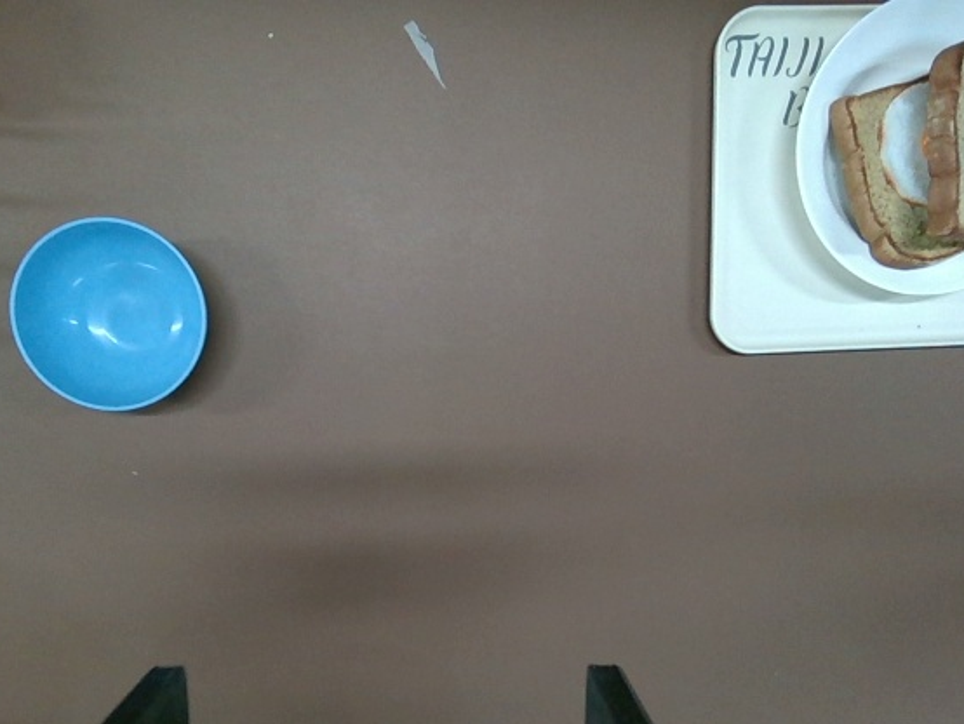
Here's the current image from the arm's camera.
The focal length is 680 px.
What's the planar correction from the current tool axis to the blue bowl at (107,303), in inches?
It's 9.3 in to the left and 4.9 in up.
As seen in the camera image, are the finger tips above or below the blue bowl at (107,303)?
In the camera image, the finger tips are below the blue bowl at (107,303).
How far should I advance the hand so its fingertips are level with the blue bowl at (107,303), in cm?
35.3 cm ahead.
